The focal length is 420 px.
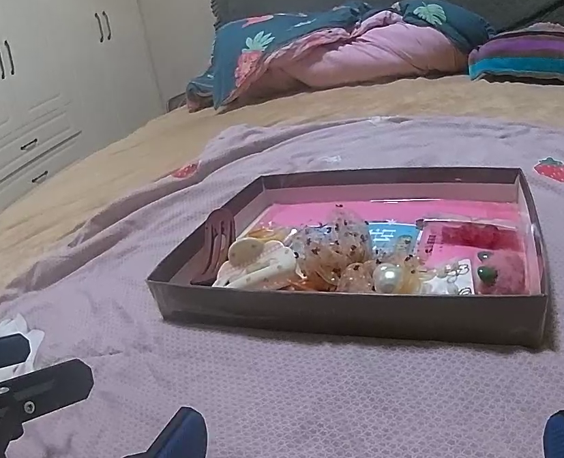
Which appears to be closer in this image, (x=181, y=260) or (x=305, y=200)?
(x=181, y=260)

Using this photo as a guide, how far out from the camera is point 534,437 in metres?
0.16

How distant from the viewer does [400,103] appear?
922mm

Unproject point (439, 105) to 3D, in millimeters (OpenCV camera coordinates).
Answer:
(334, -284, 859)

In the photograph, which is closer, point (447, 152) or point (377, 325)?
point (377, 325)

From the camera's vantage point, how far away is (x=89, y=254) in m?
0.53

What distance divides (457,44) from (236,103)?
0.80 meters

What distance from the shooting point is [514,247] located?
0.31m

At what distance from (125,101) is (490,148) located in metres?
2.70

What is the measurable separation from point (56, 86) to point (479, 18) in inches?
89.31

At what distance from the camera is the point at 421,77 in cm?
128.7

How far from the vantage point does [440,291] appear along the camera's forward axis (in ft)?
0.88

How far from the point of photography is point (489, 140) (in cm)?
56.6

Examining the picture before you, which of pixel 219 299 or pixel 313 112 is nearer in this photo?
pixel 219 299

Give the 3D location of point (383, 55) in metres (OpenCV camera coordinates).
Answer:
(0.307, -0.588, 1.287)

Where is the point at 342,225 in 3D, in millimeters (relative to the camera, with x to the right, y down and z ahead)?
(48, -3, 330)

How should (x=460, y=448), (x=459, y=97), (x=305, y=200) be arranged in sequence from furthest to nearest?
1. (x=459, y=97)
2. (x=305, y=200)
3. (x=460, y=448)

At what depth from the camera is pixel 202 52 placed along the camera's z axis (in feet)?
8.75

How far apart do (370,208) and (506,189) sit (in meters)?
0.15

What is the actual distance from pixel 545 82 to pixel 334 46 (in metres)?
0.69

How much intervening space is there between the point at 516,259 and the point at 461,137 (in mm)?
404

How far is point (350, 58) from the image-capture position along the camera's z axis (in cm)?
131.1

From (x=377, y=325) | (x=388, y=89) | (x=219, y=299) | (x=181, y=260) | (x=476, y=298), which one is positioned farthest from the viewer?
(x=388, y=89)
